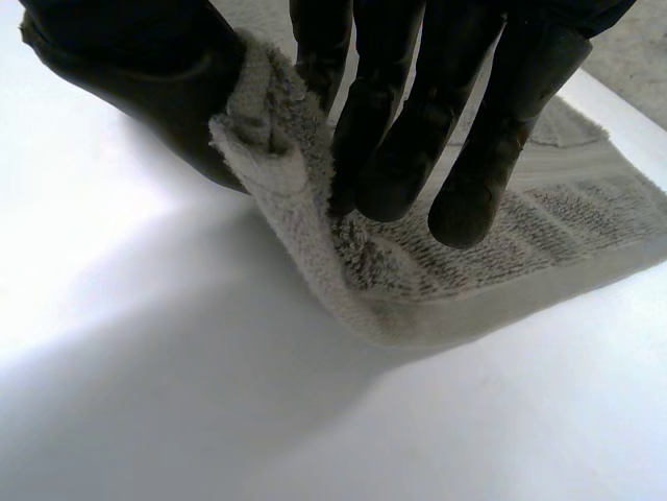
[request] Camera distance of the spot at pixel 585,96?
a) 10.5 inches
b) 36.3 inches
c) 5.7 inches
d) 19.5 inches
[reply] d) 19.5 inches
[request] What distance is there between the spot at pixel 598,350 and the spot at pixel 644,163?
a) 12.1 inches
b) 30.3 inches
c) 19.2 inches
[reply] a) 12.1 inches
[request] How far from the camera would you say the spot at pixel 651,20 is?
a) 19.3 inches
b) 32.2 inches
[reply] a) 19.3 inches
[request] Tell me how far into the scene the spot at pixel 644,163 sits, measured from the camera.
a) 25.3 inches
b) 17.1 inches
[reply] b) 17.1 inches
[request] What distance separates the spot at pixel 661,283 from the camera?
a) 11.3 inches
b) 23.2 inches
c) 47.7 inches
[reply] a) 11.3 inches
